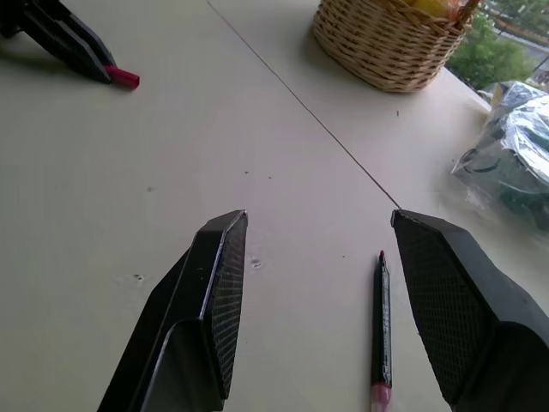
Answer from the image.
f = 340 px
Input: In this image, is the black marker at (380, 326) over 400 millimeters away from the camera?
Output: No
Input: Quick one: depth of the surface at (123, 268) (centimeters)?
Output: Its depth is about 21 centimeters.
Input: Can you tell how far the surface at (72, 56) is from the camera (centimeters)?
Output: It's roughly 29 centimeters from the lens.
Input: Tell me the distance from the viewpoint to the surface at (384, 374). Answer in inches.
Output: Somewhere near 8 inches.
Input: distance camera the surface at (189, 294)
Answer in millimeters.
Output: The camera is 63 millimeters from the surface at (189, 294).
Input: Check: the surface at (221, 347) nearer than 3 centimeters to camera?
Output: No
